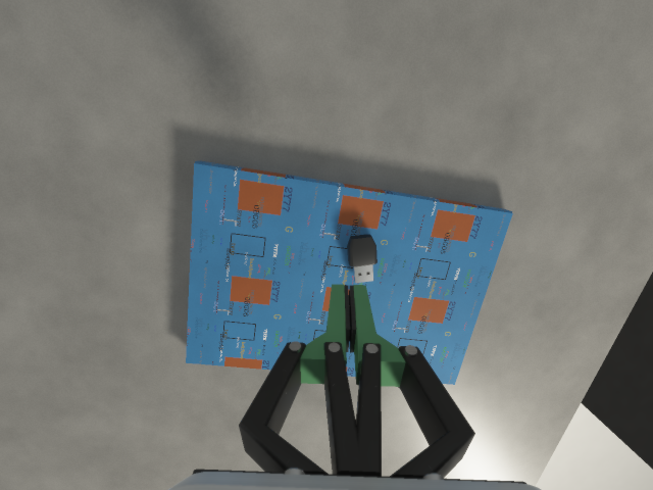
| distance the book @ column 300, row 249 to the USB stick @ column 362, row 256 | 0.04 m. |
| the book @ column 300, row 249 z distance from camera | 0.20 m. |
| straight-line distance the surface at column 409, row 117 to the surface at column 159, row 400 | 0.26 m. |
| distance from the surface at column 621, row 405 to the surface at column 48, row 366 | 0.72 m. |
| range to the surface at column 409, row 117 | 0.19 m. |
